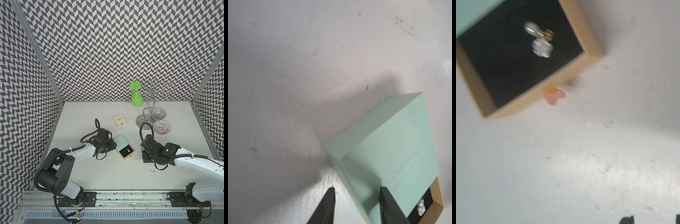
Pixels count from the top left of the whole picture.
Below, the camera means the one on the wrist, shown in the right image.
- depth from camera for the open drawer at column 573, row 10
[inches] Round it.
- 6 in.
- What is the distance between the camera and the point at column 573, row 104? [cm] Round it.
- 19 cm.
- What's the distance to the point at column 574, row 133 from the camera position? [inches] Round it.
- 8 in.
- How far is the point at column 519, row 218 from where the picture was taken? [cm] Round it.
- 23 cm.
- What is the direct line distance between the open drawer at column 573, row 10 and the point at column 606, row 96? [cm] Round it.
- 6 cm.
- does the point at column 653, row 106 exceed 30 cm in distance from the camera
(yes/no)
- No.
